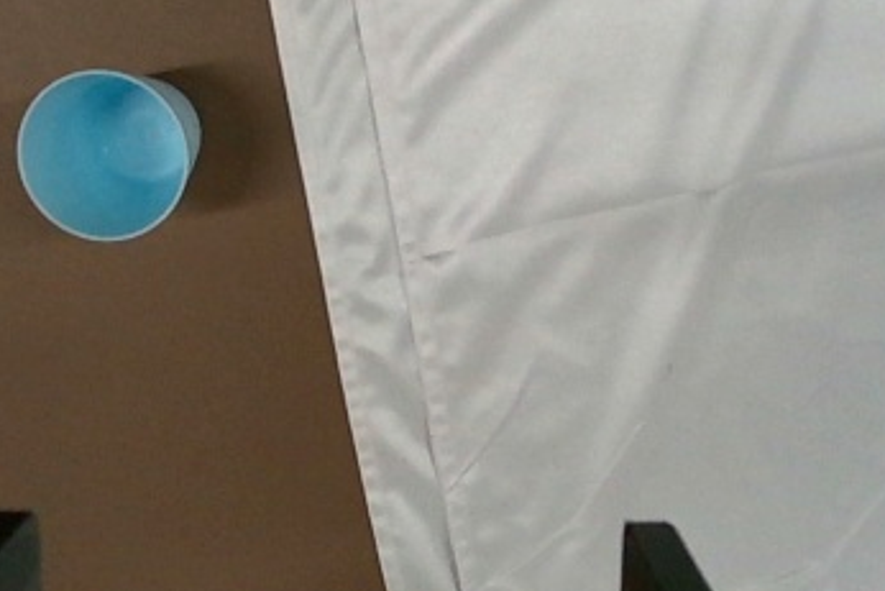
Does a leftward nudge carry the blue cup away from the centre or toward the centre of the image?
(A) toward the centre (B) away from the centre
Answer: B
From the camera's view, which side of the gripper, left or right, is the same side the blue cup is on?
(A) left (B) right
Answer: A
